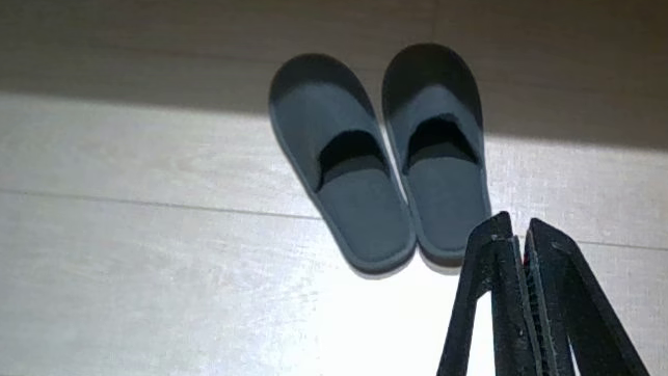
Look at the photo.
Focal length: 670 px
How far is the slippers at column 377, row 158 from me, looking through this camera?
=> 73.4 centimetres
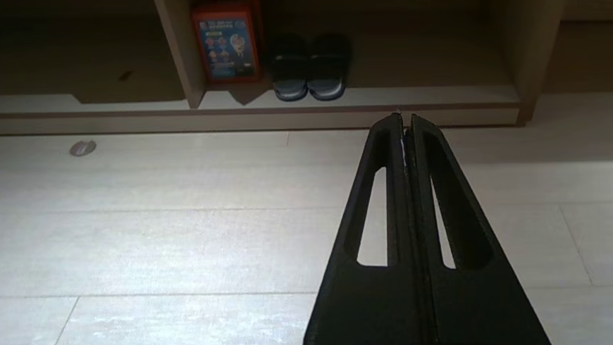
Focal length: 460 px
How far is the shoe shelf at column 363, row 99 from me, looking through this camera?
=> 110.3 centimetres
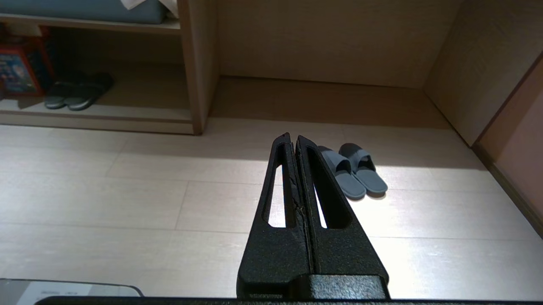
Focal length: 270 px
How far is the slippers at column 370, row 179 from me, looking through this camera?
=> 99.4 centimetres
